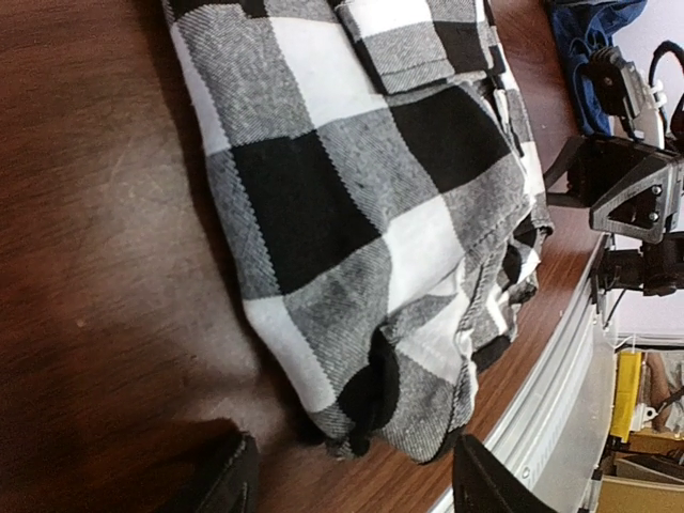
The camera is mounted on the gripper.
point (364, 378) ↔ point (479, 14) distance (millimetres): 180
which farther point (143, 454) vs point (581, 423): point (581, 423)
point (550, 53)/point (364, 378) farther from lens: point (550, 53)
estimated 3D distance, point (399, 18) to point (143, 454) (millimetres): 168
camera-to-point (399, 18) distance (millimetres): 117
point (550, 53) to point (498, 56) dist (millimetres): 342
